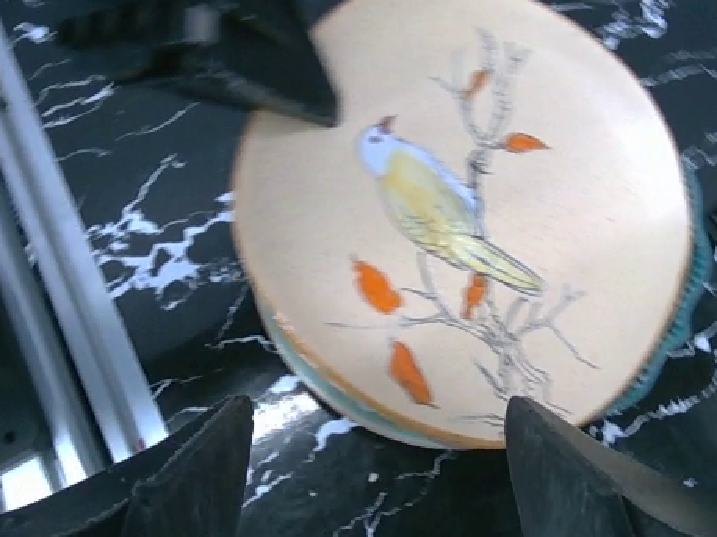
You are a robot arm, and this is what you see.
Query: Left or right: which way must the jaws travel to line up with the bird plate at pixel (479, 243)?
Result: Right, judging by the image.
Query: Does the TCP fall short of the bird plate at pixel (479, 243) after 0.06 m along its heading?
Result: yes
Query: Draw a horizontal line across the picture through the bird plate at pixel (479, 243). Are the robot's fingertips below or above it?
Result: In the picture, the robot's fingertips are below the bird plate at pixel (479, 243).
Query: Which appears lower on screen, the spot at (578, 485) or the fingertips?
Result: The spot at (578, 485) is lower in the shot.
